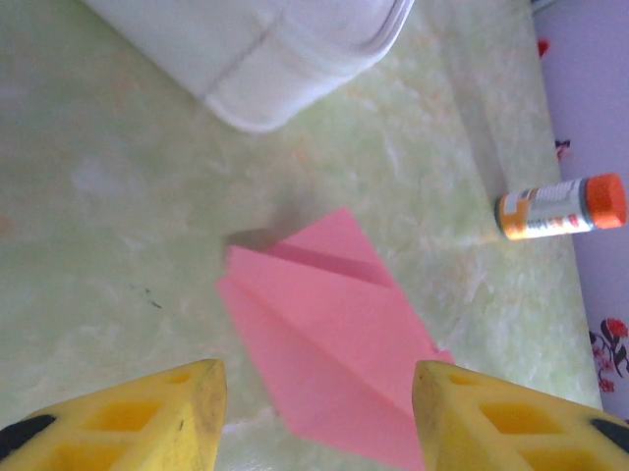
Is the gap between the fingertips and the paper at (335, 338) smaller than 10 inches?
yes

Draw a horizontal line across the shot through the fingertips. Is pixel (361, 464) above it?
no

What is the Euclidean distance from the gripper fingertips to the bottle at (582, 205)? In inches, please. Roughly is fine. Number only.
15

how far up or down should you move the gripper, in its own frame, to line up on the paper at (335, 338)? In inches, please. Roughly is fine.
down by 3

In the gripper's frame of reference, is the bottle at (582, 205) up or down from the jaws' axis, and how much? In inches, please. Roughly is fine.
down by 3

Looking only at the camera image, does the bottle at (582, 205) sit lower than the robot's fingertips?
no

